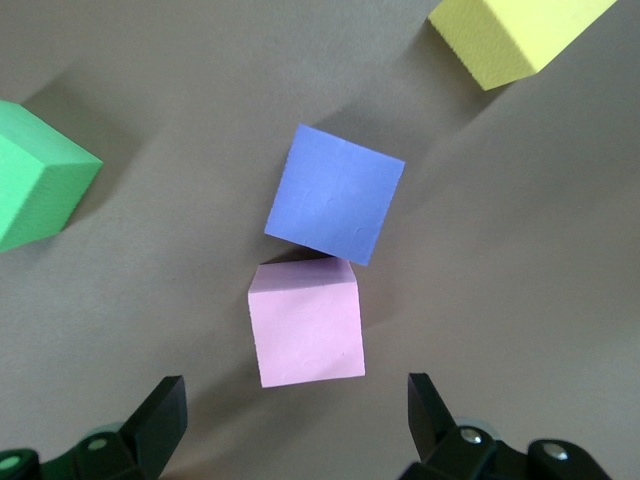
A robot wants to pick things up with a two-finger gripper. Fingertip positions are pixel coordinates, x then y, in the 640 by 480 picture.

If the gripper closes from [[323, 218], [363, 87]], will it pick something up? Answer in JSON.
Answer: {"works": false, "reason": "finger_hits_object"}

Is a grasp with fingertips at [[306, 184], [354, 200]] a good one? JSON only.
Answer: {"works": false, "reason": "too_narrow"}

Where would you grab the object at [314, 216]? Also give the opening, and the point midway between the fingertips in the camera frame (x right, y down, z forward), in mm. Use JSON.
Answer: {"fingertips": [[265, 170], [394, 214]], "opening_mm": 80, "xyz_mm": [5, -29, 229]}

